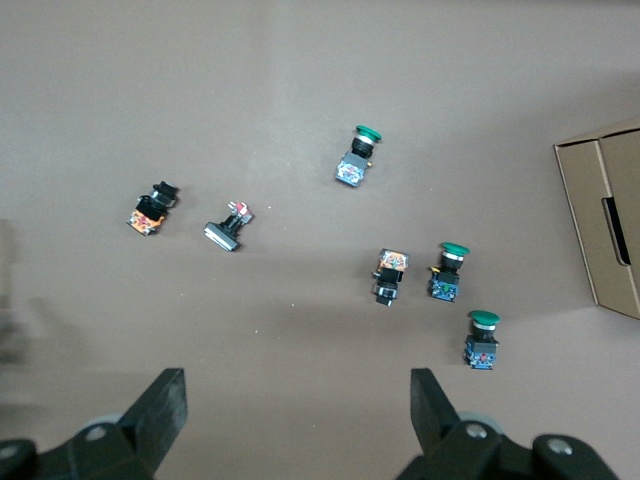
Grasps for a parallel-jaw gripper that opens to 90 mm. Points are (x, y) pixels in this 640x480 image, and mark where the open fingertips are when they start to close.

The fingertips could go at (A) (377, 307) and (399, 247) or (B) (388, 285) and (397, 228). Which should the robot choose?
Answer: A

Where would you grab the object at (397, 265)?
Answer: [[365, 271], [404, 283]]

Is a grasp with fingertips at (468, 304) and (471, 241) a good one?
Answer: No

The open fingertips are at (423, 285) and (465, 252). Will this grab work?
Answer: No

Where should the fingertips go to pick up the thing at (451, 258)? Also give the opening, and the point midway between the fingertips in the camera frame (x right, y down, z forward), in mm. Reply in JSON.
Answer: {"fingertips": [[423, 265], [464, 275]], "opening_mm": 59, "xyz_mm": [172, 40, 546]}

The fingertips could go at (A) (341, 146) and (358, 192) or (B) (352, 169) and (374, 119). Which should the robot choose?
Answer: A

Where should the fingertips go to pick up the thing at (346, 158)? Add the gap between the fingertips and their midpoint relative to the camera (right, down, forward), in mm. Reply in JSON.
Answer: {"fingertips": [[339, 148], [377, 166]], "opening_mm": 58, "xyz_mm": [49, -115, 533]}

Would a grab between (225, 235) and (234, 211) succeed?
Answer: No

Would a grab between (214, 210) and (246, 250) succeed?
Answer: Yes

